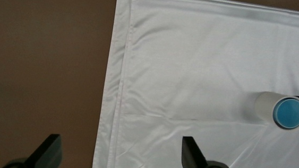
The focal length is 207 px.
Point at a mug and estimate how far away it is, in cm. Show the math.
Position in the image: (268, 107)
Edge pixels: (276, 125), (282, 94)
Apparent size = √((282 - 276)² + (125 - 94)²) = 32 px
Real size ≈ 8.6 cm
Distance = focal length × real size / apparent size = 207 × 8.6 / 32 = 55.6 cm
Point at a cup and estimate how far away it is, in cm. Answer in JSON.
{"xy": [288, 112], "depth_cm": 52.6}
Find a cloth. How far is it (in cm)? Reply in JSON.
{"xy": [186, 55], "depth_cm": 60.1}
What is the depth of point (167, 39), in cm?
59.8
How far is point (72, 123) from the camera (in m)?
0.61
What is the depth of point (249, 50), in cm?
60.3
